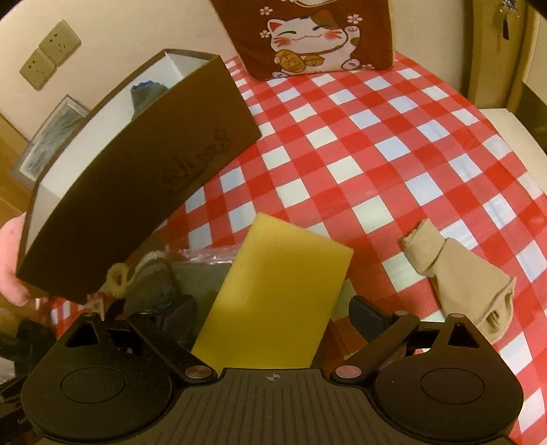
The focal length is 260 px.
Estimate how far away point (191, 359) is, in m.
0.063
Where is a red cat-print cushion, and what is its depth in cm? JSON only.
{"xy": [310, 38], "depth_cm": 26.6}
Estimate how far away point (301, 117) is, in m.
0.287
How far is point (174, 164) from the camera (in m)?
0.250
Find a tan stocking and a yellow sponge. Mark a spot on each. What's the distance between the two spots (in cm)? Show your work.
Tan stocking: pixel (461, 277), depth ~ 13.8 cm
Yellow sponge: pixel (274, 291), depth ~ 15.4 cm
Difference across the image ~ 12.8 cm
Depth difference = 15.4 - 13.8 = 1.6 cm
Straight-line distance = sqrt(difference across the image**2 + depth difference**2) = sqrt(12.8**2 + 1.6**2) = 12.9 cm
